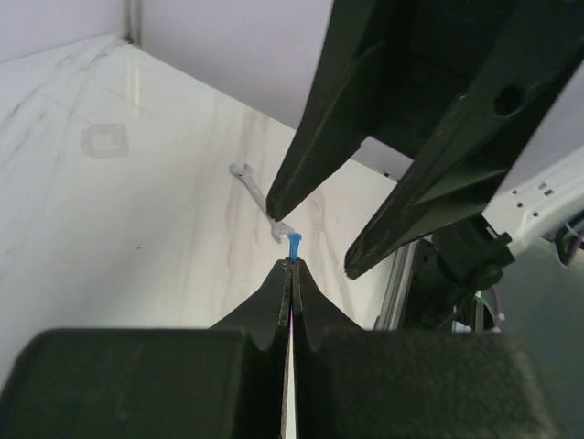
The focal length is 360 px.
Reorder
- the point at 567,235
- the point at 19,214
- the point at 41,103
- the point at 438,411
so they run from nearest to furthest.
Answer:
the point at 438,411 < the point at 19,214 < the point at 41,103 < the point at 567,235

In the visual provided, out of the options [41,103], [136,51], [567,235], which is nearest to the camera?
[41,103]

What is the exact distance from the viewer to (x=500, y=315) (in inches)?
20.14

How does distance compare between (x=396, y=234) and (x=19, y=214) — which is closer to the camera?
(x=396, y=234)

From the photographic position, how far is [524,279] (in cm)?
60.5

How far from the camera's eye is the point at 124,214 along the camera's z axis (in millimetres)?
458

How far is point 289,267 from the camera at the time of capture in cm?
13.5

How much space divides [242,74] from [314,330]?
757 millimetres

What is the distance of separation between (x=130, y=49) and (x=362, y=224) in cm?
58.9

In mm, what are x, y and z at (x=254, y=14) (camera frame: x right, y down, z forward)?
(-70, -389, 676)

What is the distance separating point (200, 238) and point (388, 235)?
1.206 ft

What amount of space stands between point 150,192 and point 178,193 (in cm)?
3.8

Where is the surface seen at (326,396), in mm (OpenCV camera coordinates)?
(3, 17, 34)

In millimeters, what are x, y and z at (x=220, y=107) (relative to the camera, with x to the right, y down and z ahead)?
(-137, -213, 684)

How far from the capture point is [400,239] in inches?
5.82

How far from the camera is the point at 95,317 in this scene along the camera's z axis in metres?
0.364

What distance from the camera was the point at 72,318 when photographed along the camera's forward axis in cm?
35.6

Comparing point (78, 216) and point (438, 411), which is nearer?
point (438, 411)

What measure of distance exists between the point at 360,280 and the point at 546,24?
427mm

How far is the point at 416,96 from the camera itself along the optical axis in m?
0.161

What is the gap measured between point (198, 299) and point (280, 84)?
491mm

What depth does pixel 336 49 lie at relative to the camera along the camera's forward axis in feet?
0.468
